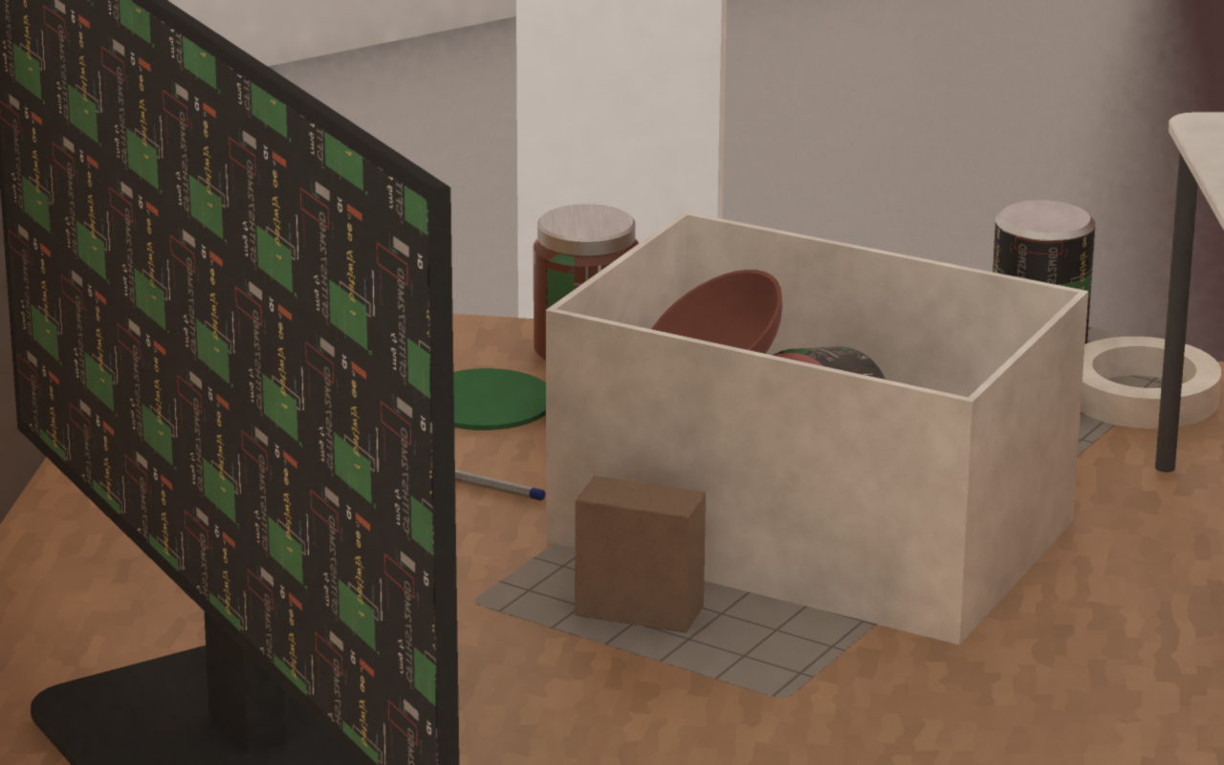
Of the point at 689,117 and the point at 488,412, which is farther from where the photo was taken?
the point at 689,117

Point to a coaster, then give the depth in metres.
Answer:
(496, 399), 2.531 metres

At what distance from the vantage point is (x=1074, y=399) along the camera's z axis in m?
2.31

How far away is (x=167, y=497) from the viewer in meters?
2.05

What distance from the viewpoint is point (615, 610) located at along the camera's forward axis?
7.295ft

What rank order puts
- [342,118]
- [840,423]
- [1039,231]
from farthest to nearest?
[1039,231], [840,423], [342,118]

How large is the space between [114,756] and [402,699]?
0.31 m

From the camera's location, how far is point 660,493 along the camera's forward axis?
7.247 feet

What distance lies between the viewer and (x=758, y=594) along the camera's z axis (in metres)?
2.26

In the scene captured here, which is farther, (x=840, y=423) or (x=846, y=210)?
(x=846, y=210)

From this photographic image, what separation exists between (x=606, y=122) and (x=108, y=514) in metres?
2.03

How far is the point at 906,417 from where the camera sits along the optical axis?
216.0cm

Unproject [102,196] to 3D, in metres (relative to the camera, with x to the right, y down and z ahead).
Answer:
(-0.300, -0.110, 2.043)

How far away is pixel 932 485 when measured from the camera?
2.17 m

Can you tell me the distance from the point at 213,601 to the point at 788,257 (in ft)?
1.81

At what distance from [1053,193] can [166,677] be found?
3514mm

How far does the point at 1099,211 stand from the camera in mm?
5411

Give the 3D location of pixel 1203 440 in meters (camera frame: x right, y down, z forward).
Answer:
(0.424, 0.041, 2.483)
